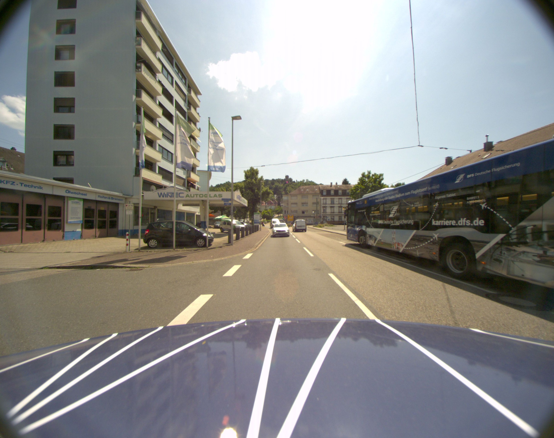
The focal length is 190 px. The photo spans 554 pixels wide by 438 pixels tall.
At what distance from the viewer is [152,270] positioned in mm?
7430

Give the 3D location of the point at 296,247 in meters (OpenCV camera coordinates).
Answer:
(1.20, 1.68, 12.34)

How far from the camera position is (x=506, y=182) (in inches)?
154

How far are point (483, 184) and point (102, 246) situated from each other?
18592 mm

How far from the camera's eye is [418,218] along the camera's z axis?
32.6 feet

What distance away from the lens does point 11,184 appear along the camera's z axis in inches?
429

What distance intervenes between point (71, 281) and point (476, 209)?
11609mm

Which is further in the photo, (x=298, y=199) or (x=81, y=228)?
(x=298, y=199)

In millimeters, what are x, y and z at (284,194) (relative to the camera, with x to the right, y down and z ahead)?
(2608, -10933, 79298)

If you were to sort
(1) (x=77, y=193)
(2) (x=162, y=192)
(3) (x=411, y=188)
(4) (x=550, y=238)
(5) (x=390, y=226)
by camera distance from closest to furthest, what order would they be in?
(4) (x=550, y=238), (3) (x=411, y=188), (5) (x=390, y=226), (1) (x=77, y=193), (2) (x=162, y=192)

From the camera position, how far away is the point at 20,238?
454 inches

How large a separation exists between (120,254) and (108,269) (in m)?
3.32

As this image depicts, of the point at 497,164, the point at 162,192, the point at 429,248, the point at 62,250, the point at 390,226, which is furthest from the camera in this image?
the point at 162,192

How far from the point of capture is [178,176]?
28124 mm

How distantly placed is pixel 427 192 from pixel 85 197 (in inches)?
850

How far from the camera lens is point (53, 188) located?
42.4 ft

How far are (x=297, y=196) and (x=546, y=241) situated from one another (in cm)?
7505

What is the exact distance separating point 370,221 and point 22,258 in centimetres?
1703

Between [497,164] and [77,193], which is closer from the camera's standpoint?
[497,164]

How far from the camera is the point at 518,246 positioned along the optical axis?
3693mm

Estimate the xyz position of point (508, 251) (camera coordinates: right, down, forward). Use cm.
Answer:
(461, 61, 389)

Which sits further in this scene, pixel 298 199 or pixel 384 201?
pixel 298 199
